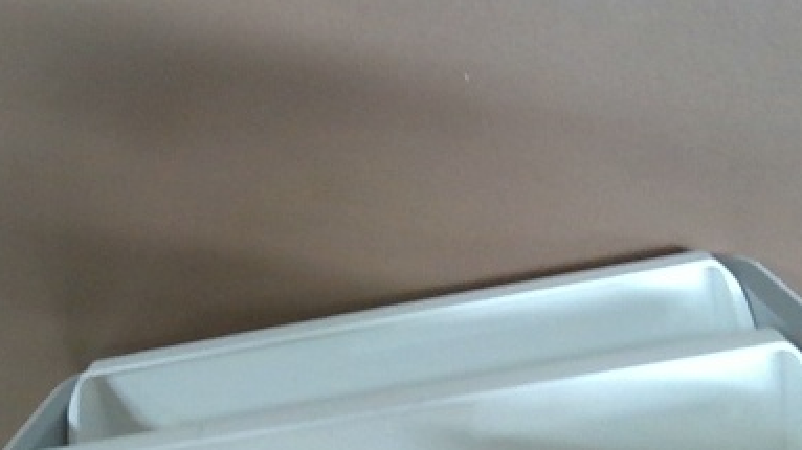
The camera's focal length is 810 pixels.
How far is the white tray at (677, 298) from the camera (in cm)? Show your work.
Actual size ≈ 25.2 cm
Edges: (72, 402), (739, 286)
Size in the image = √((739 − 72)² + (402 − 286)²) = 677 px
Depth = focal length × actual size / size in the image = 810 × 25.2 / 677 = 30.2 cm
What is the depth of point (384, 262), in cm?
32.3
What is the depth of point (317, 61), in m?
0.30
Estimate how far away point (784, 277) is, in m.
0.31
